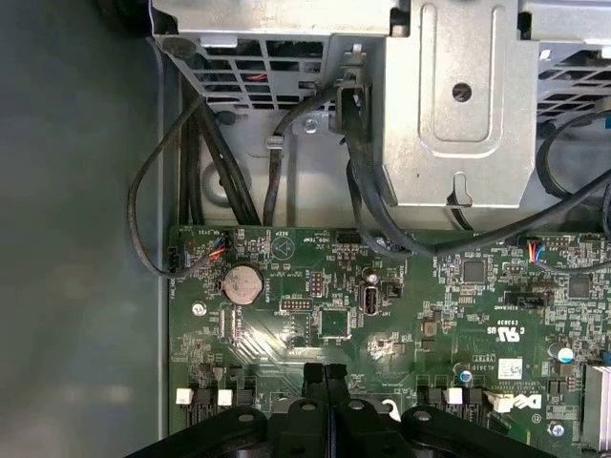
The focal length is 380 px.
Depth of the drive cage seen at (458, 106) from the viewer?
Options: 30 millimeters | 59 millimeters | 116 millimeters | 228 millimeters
116 millimeters

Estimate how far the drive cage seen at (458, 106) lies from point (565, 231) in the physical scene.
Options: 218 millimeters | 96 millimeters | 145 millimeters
145 millimeters

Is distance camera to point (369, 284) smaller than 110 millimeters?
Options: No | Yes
No

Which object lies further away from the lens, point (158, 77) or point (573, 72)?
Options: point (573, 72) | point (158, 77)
point (158, 77)

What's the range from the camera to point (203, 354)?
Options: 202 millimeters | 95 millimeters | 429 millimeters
202 millimeters

